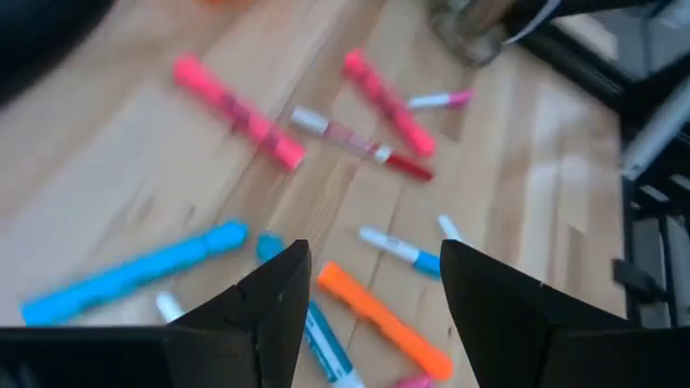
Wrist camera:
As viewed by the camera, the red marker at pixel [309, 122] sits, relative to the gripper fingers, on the left.
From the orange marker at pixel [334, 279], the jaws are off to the right as seen in the photo.
